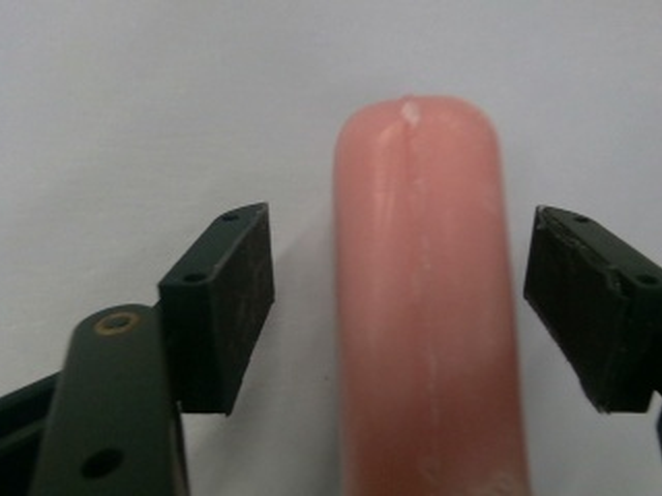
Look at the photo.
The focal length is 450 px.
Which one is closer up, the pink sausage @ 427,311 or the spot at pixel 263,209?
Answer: pink sausage @ 427,311
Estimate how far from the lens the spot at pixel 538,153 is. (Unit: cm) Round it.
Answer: 13
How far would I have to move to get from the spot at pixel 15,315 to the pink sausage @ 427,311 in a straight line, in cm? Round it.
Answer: 11
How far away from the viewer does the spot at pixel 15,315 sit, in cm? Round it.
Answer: 12
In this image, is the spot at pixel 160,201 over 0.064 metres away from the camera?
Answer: yes
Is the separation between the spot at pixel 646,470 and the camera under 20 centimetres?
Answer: yes
